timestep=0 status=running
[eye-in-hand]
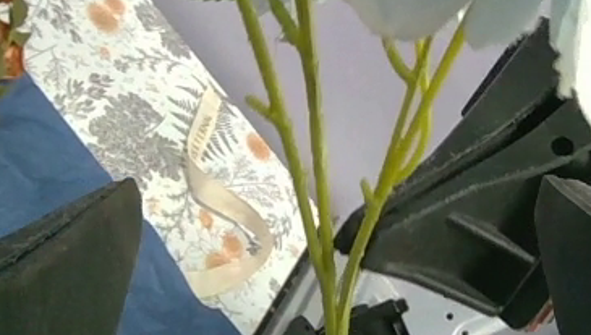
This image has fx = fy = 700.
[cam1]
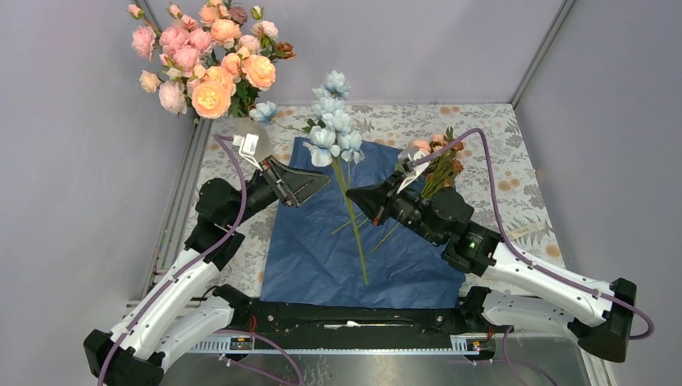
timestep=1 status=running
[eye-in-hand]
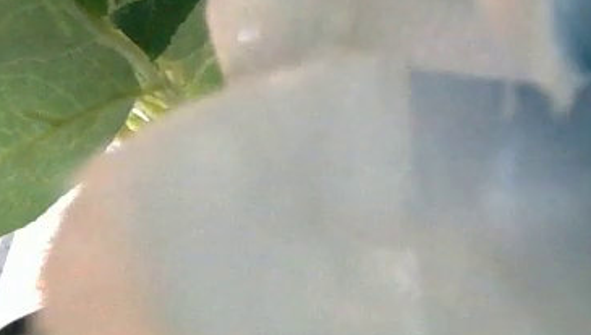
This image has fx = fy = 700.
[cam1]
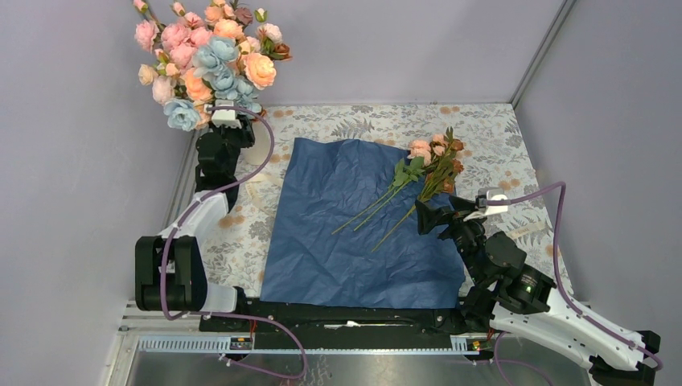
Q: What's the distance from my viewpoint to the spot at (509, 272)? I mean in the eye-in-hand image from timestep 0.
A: About 24.1 cm
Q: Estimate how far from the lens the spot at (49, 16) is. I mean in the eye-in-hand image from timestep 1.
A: About 14.9 cm
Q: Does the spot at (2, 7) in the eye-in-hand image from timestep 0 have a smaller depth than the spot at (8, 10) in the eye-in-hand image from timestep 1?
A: Nope
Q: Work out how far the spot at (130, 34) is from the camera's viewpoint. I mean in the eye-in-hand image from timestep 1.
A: About 15.4 cm
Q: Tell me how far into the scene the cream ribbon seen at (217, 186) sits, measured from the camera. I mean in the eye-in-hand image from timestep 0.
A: About 74.2 cm
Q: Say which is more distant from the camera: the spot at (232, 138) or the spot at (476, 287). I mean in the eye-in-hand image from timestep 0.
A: The spot at (232, 138)
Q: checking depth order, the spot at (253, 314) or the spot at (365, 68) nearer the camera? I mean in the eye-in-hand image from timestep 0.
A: The spot at (253, 314)
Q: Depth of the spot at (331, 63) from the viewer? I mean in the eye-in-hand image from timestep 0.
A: About 85.1 cm
